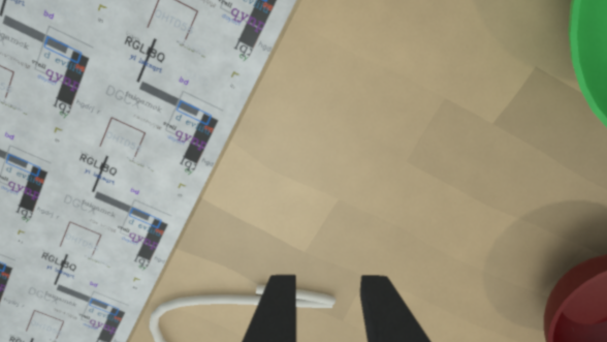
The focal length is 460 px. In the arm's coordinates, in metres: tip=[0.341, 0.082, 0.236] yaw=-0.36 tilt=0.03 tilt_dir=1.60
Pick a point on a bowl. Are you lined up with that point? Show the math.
Bowl: pixel (593, 320)
Spot straight below the gripper: (313, 108)
Offset right in the picture ≈ 0.198 m
Offset up in the picture ≈ -0.150 m
Picture right, in the arm's axes = (cos(yaw), sin(yaw)) = (cos(-0.36), sin(-0.36)) = (0.936, -0.352)
Picture up, in the arm's axes = (-sin(yaw), cos(yaw)) = (0.352, 0.936)
Move = offset right × picture right + offset up × picture up = 0.198 × (0.936, -0.352) + (-0.150) × (0.352, 0.936) = (0.133, -0.210) m
Target = tip + move = (0.341, 0.082) + (0.133, -0.210) = (0.474, -0.128) m
Distance to move = √(0.133² + (-0.210)²) = 0.249 m
Lined up (within 0.02 m)? 0.249 ≥ 0.02, so no
